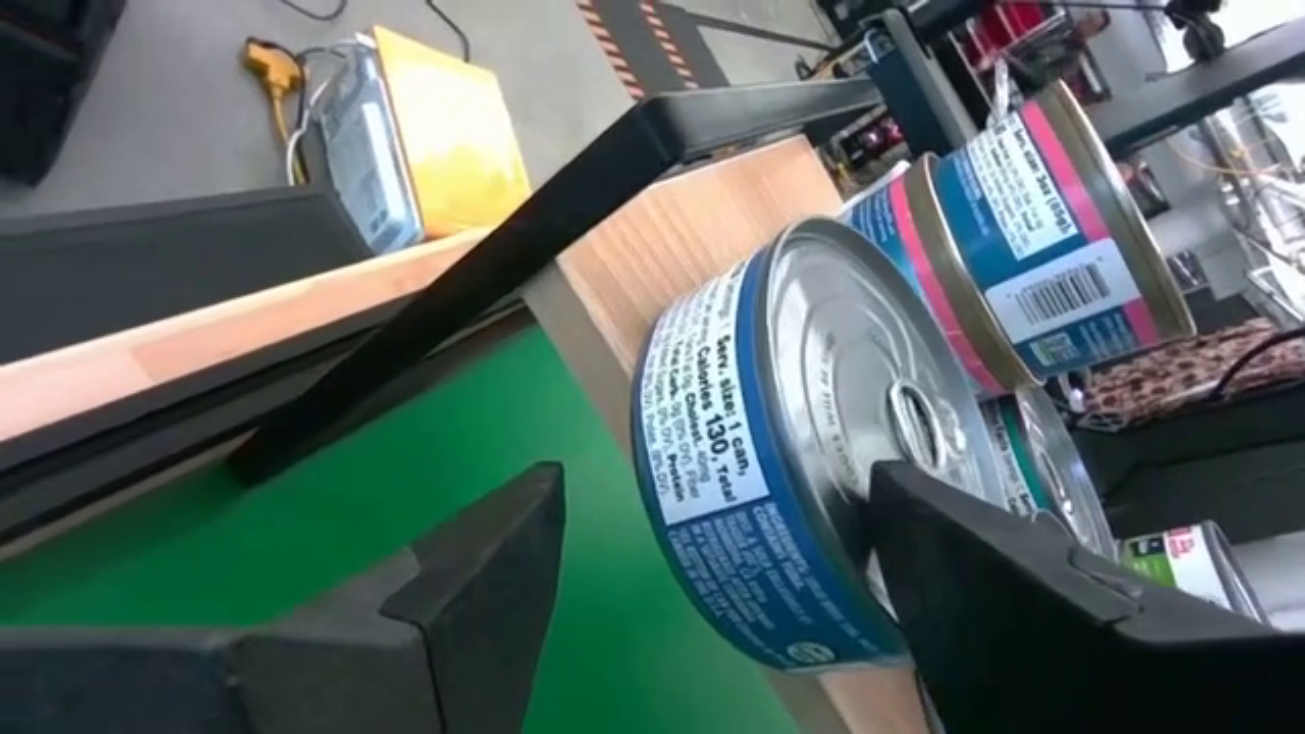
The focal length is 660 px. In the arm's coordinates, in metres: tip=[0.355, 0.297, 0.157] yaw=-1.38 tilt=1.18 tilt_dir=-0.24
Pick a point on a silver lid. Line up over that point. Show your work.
Silver lid: at (818, 469)
Going straight down, the gripper lands at: (719, 488)
Gap right in the image ≈ 0.003 m
Gap up in the image ≈ -0.002 m
Image right, in the arm's axes = (cos(yaw), sin(yaw)) = (cos(-1.38), sin(-1.38)) = (0.190, -0.982)
Image up, in the arm's axes = (-sin(yaw), cos(yaw)) = (0.982, 0.190)
Move = gap right × image right + gap up × image up = 0.003 × (0.190, -0.982) + (-0.002) × (0.982, 0.190) = (-0.001, -0.003) m
New position = tip + move = (0.355, 0.297) + (-0.001, -0.003) = (0.354, 0.294) m
Length of the move = √((-0.001)² + (-0.003)²) = 0.003 m
Lined up already (within 0.02 m)? 0.003 < 0.02, so yes
